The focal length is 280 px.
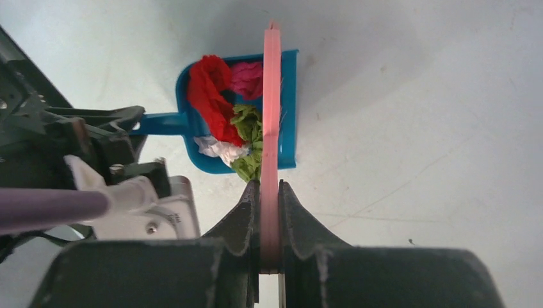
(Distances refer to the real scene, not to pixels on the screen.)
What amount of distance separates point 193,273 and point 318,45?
0.267m

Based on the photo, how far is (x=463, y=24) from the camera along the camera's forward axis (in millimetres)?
239

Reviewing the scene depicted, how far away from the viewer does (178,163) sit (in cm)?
34.3

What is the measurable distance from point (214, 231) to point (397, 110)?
0.246 m

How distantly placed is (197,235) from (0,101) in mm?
374

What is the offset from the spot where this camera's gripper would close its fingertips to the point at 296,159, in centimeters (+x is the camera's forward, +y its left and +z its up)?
(16.3, -2.7, 1.1)

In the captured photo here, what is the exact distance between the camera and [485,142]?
0.270 m

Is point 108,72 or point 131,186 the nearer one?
point 131,186

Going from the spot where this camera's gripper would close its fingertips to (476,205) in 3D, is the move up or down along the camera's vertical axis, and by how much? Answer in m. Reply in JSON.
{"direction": "down", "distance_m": 0.038}

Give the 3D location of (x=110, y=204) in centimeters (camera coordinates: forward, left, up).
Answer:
(11.2, 6.7, -2.1)

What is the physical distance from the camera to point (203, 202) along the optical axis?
357 millimetres

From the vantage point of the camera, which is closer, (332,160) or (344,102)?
(344,102)

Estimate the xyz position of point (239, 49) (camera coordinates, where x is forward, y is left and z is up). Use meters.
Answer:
(0.281, 0.035, 0.107)

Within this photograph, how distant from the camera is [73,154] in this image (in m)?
0.150

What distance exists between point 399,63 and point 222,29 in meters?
0.175

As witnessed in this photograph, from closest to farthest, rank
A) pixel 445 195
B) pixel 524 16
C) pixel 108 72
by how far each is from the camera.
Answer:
pixel 524 16
pixel 445 195
pixel 108 72

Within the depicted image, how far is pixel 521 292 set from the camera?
1.053 feet

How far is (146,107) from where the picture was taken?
1.061ft

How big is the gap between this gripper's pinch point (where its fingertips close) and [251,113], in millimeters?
117

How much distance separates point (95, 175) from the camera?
0.152 meters

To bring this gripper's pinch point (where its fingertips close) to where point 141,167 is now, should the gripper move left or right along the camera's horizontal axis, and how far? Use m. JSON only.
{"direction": "left", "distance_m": 0.065}

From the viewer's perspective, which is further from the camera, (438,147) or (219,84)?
(438,147)

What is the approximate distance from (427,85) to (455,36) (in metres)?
0.046

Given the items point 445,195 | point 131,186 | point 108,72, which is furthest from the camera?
point 108,72

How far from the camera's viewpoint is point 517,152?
268 millimetres

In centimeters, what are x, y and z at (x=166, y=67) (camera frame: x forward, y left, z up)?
(30.2, 11.8, 9.5)

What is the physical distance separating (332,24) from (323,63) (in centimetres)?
3.5
